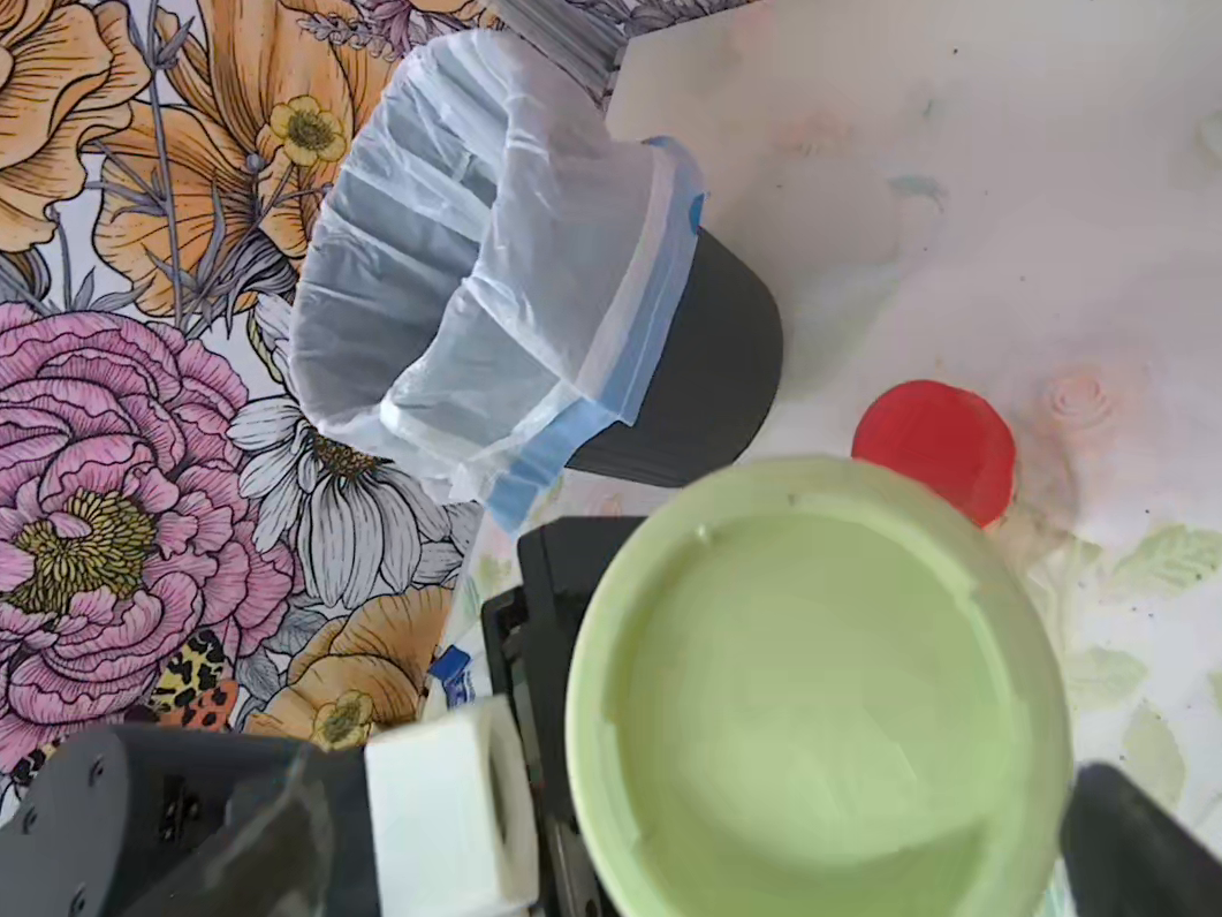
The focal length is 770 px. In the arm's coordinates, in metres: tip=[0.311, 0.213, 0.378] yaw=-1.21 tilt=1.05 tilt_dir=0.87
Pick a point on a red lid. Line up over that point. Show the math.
Red lid: pixel (935, 445)
Spot straight below the gripper: (850, 782)
Error right in the picture ≈ -0.071 m, after correcting for the viewing angle (in raw pixels, the point is right of the landing spot)
Error up in the picture ≈ 0.113 m
Picture right, in the arm's axes = (cos(yaw), sin(yaw)) = (cos(-1.21), sin(-1.21)) = (0.353, -0.936)
Picture up, in the arm's axes = (-sin(yaw), cos(yaw)) = (0.936, 0.353)
Move = error right × picture right + error up × picture up = -0.071 × (0.353, -0.936) + 0.113 × (0.936, 0.353) = (0.081, 0.106) m
Target = tip + move = (0.311, 0.213) + (0.081, 0.106) = (0.392, 0.319) m
Distance to move = √(0.081² + 0.106²) = 0.133 m
Lined up before moving (within 0.02 m)? 0.133 ≥ 0.02, so no
